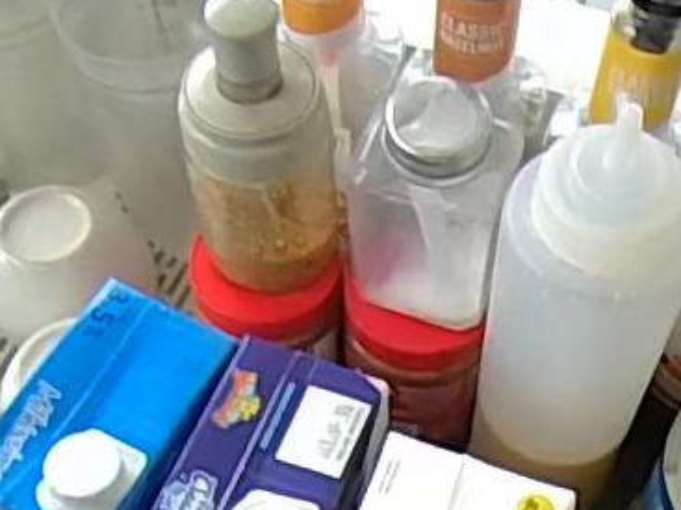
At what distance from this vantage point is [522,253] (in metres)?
0.411

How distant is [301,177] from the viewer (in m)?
0.477

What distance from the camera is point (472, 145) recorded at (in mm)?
429

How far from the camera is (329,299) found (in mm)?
532

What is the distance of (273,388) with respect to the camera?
1.347 ft

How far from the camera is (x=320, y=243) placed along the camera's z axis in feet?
1.665

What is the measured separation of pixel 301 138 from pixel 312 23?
65 millimetres

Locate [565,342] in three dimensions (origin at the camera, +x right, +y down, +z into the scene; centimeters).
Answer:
(8.8, 3.4, 43.0)

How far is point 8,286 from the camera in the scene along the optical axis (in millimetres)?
619

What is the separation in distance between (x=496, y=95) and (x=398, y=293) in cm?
9.9

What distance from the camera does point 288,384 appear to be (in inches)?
16.15

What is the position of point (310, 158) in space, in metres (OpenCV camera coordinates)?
(-0.012, -0.040, 0.472)

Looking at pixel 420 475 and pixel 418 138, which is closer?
pixel 420 475

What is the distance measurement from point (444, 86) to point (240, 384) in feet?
0.459

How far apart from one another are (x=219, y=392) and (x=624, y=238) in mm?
156

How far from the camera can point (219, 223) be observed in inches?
19.45

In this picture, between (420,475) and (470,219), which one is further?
(470,219)

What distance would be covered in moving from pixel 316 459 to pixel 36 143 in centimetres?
33.5

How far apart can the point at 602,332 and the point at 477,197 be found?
2.91 inches

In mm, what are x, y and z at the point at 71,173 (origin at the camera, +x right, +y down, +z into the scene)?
(-156, -47, 680)

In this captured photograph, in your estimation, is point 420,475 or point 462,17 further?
point 462,17
